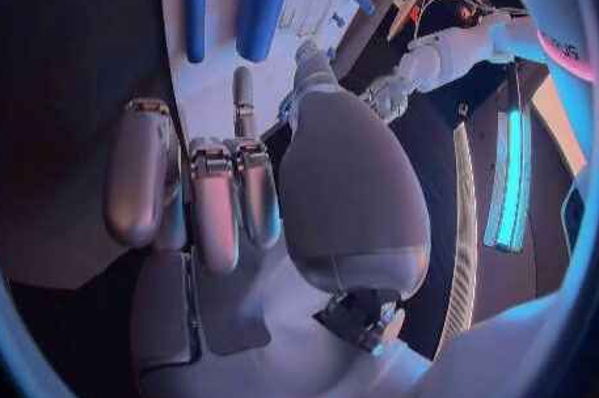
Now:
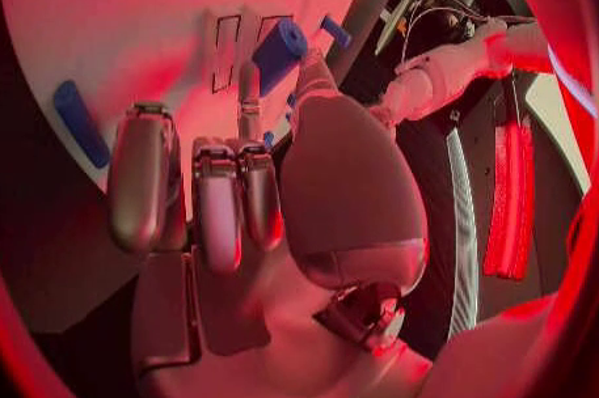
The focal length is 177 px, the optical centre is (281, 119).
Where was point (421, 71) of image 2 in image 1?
[431, 47]
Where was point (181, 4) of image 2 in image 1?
out of view
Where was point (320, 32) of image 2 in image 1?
out of view
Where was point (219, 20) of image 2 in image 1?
out of view
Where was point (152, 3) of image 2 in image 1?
out of view
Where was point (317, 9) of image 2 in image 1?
out of view
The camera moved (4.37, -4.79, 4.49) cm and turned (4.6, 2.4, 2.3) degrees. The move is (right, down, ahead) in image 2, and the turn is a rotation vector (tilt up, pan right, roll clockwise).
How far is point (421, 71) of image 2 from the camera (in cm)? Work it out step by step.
In image 1: (431, 47)
Lens distortion: too large to triangulate
Estimated depth ~ 33.5 cm
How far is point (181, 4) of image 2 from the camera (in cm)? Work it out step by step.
In image 1: out of view, so can't triangulate
Estimated depth ~ 8.8 cm
